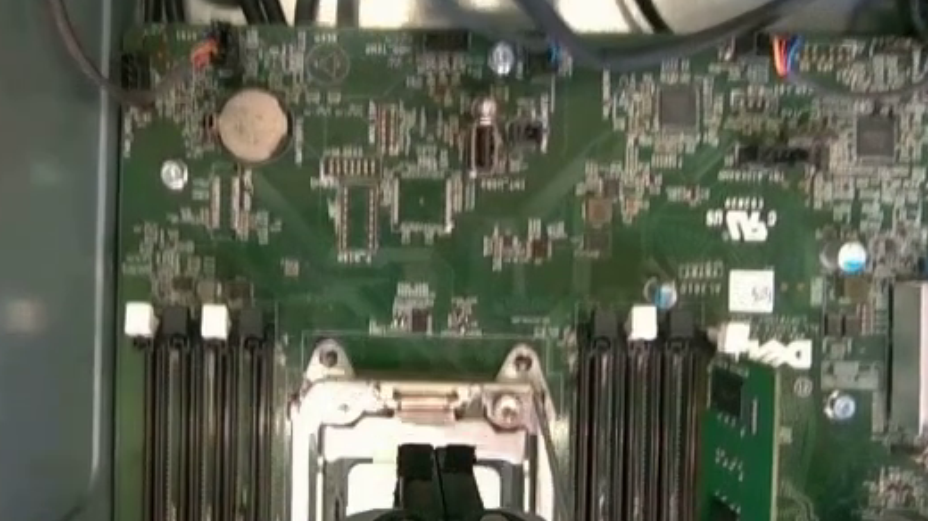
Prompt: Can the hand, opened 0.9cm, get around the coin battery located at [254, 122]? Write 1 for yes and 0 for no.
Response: 0

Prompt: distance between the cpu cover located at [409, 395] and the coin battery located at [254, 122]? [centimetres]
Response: 8.8cm.

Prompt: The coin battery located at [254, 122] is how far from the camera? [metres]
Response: 0.200m.

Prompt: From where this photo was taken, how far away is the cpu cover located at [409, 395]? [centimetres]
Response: 19.9cm.

